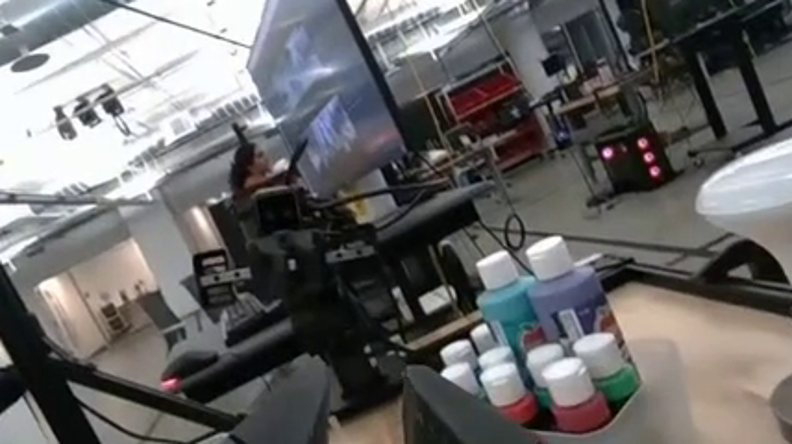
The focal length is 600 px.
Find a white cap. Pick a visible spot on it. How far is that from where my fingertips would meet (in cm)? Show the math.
Where the fingertips would meet: pixel (370, 388), depth: about 10.9 cm
White cap: pixel (567, 376), depth: about 37.9 cm
Forward = object depth - fingertip depth = 37.9 - 10.9 = 27.0 cm
Right of the fingertips: about 15.1 cm
Down from the fingertips: about 3.9 cm
Straight-line distance = sqrt(forward^2 + right^2 + down^2) = sqrt(27.0^2 + 15.1^2 + 3.9^2) = 31.2 cm
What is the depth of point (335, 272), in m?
0.698
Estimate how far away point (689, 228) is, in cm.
328.4
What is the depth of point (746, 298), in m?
0.563
